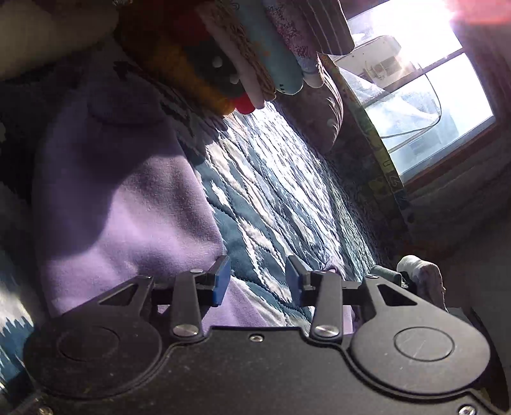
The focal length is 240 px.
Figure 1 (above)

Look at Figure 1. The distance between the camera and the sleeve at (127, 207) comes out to 11.6 cm.
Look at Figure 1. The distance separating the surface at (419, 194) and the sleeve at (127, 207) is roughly 198.9 cm.
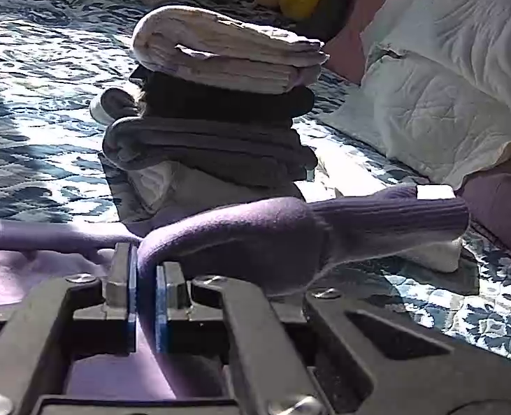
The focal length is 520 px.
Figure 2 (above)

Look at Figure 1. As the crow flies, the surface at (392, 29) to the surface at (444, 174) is 122.2 cm.
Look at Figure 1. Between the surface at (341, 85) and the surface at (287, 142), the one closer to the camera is the surface at (287, 142).
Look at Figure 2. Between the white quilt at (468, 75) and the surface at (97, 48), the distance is 77.8 cm.
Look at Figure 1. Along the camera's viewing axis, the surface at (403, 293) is 7.0 cm out.
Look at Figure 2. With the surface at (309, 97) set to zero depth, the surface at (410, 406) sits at -56.9 cm.
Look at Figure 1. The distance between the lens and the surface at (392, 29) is 122.3 cm.
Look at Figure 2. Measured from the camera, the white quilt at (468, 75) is 98.2 cm away.
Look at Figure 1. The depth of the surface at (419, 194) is 156.9 cm.
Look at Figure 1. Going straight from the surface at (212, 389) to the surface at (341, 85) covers 177.7 cm.
